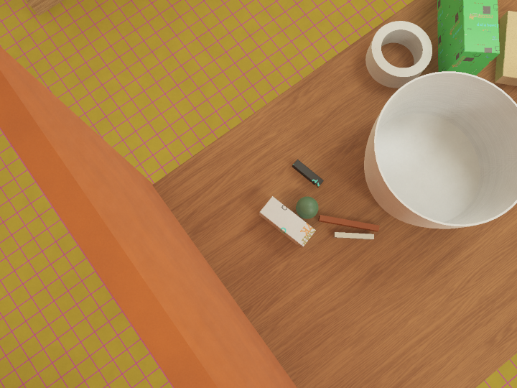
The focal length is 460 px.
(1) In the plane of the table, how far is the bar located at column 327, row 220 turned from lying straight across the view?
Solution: Approx. 10°.
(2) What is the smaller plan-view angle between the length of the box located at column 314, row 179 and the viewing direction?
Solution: Approx. 50°.
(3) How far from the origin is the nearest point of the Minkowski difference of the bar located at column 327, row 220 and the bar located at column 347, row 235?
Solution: Approx. 0.7 centimeters.
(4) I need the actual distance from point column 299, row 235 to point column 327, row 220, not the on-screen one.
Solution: Approx. 6.5 centimeters.
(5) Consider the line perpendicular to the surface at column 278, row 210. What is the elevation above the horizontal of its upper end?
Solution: Approx. 90°.
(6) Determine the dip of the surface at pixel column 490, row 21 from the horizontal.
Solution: Approx. 0°.
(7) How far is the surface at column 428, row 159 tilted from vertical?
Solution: Approx. 90°.
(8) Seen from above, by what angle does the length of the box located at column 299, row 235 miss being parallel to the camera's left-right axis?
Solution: Approx. 39°.
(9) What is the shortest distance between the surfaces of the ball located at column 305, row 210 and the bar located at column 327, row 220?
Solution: Approx. 0.7 centimeters.
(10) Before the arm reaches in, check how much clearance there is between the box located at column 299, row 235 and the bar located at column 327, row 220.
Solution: Approx. 2.1 centimeters.
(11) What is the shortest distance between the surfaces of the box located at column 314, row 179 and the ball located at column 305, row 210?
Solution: Approx. 2.6 centimeters.
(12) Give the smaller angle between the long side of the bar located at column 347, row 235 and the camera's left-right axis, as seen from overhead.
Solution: Approx. 3°.
